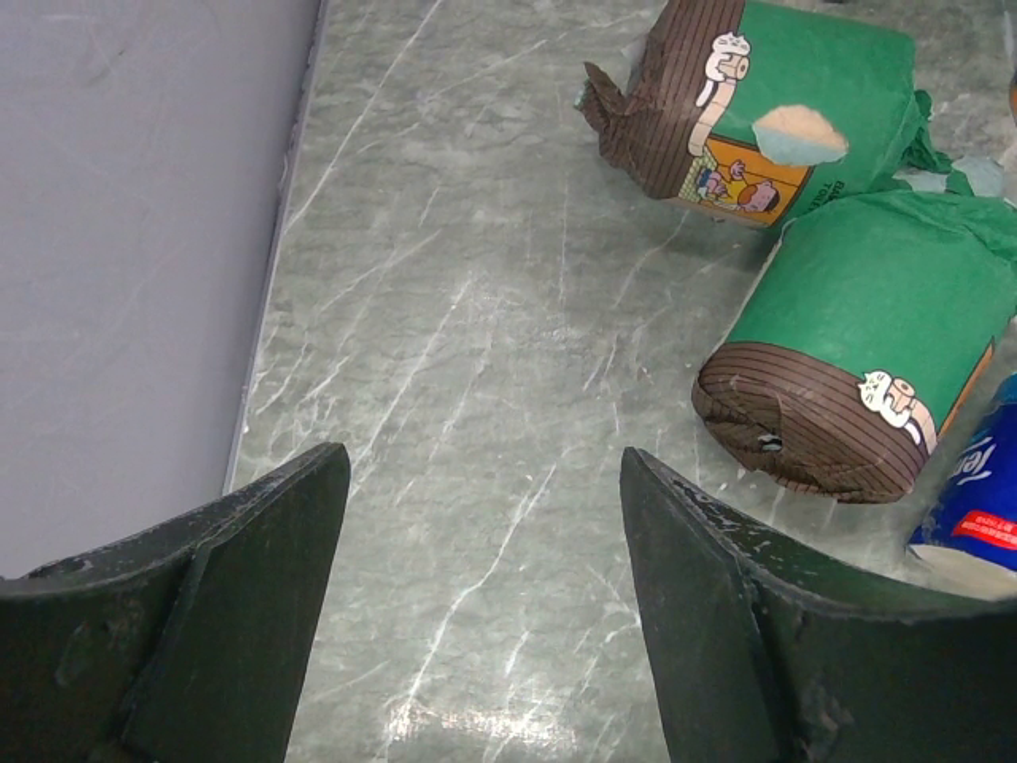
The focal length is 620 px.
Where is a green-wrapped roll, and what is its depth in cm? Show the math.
Position in the image: (877, 313)
Opposite edges: (777, 477), (949, 194)
Size in pixels = sqrt((949 - 777)**2 + (477 - 194)**2) = 331 px
True size ~ 15.6 cm
Depth = focal length * true size / size in pixels = 620 * 15.6 / 331 = 29.2 cm
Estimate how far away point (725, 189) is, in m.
0.332
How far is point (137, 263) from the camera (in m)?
0.319
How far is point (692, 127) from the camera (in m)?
0.309
